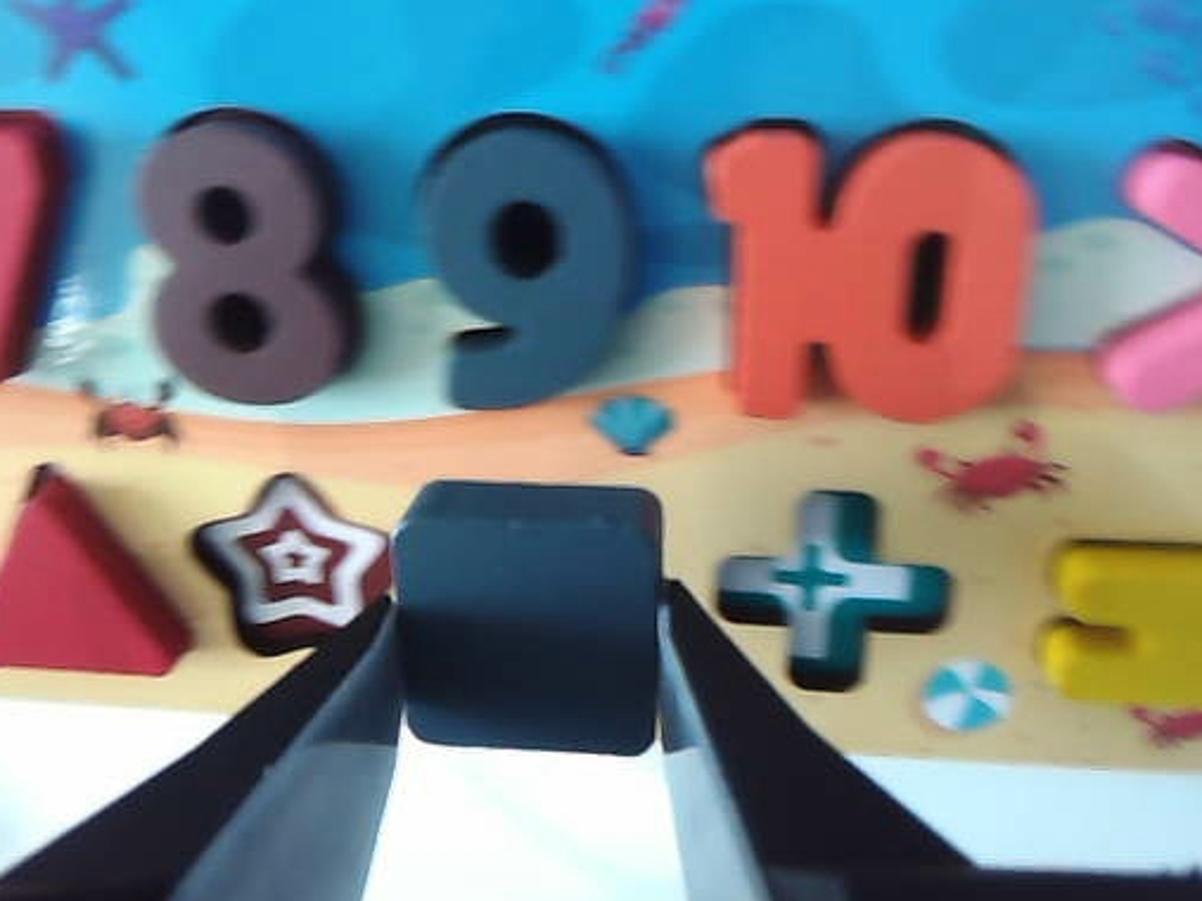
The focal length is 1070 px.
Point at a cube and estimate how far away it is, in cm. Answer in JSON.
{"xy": [525, 574], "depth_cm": 12.4}
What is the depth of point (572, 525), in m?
0.122
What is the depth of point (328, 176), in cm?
14.1
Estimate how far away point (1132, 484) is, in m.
0.150
